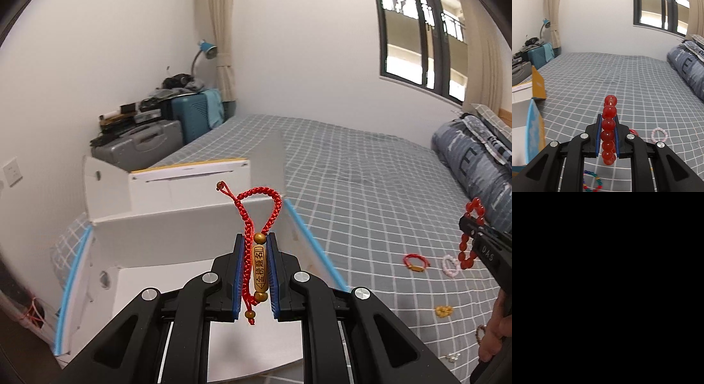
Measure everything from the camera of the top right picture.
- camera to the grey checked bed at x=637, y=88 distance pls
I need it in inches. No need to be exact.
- Depth: 24 in.
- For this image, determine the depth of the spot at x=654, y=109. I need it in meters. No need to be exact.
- The depth is 0.43 m.
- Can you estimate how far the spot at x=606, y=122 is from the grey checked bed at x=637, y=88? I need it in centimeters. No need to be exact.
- The distance is about 54 cm.
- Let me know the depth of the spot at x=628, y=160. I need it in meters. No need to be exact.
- Estimated at 0.23 m.
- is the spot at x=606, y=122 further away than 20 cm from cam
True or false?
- false
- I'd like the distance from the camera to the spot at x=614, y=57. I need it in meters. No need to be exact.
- Roughly 1.03 m.
